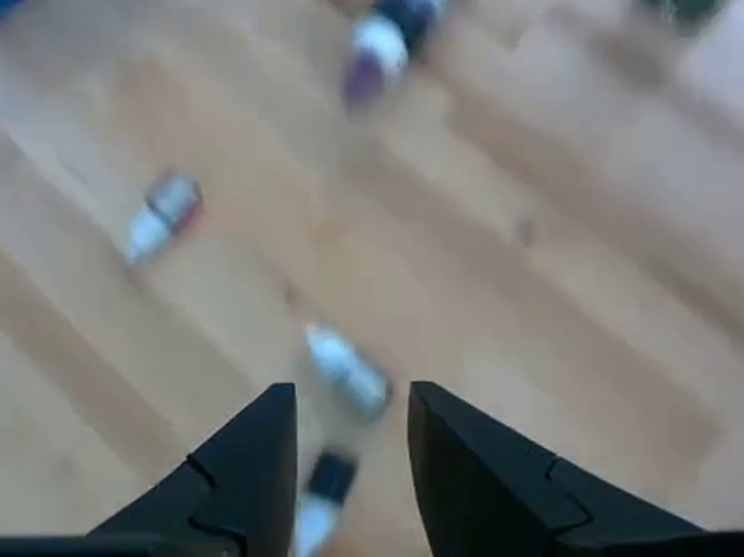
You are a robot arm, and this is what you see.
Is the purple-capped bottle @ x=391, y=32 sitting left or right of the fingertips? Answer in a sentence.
Horizontally, the purple-capped bottle @ x=391, y=32 is offset from the gripper to the right.
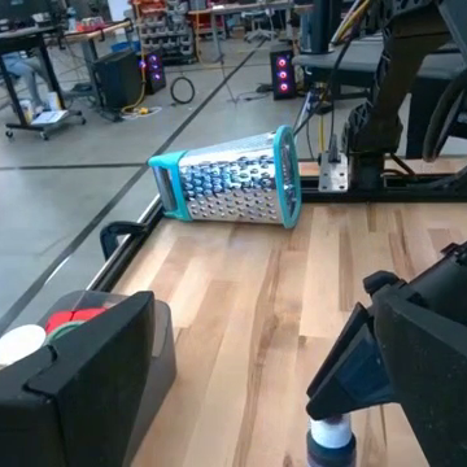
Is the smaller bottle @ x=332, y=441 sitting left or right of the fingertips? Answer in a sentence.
Horizontally, the smaller bottle @ x=332, y=441 is offset from the gripper to the right.
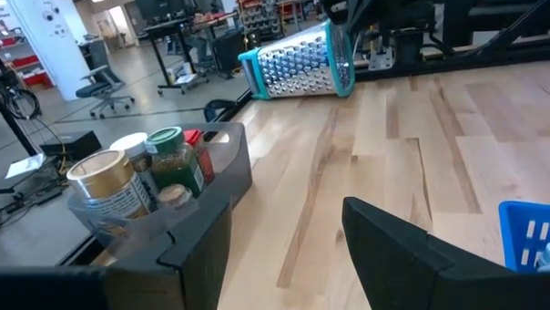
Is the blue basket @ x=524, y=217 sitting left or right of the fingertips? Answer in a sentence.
Horizontally, the blue basket @ x=524, y=217 is offset from the gripper to the right.
